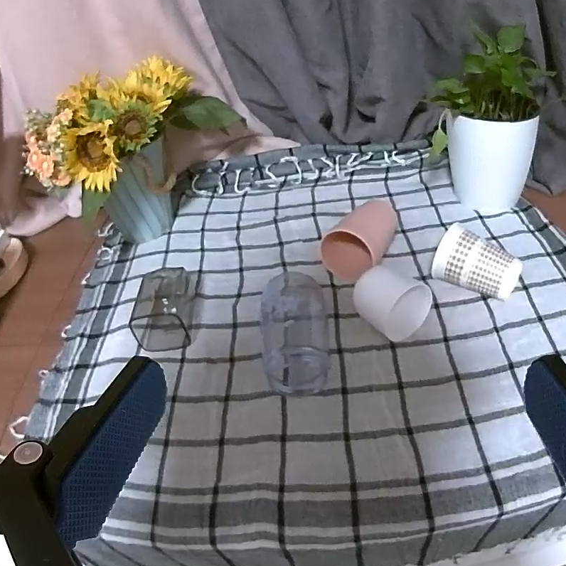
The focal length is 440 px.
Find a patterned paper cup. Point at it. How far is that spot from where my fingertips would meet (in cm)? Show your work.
Where the fingertips would meet: pixel (346, 354), depth ≈ 12.9 cm
Patterned paper cup: pixel (476, 259), depth ≈ 47.7 cm
Forward = object depth - fingertip depth = 47.7 - 12.9 = 34.8 cm
Right of the fingertips ≈ 14.8 cm
Down from the fingertips ≈ -0.7 cm
Distance = √(forward² + right² + down²) = √(34.8² + 14.8² + (-0.7)²) = 37.8 cm
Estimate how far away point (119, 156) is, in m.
0.50
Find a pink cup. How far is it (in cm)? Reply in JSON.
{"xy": [358, 238], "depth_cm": 56.3}
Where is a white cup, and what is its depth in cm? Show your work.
Pixel: (393, 306)
Opposite edges: (361, 276), (422, 324)
Size in the image = √((422 - 361)² + (324 - 276)²) = 78 px
Physical size ≈ 8.6 cm
Distance from the camera = focal length × physical size / size in the image = 440 × 8.6 / 78 = 48.5 cm
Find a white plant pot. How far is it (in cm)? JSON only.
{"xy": [491, 165], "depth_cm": 59.2}
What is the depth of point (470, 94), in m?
0.56
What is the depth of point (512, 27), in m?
0.57
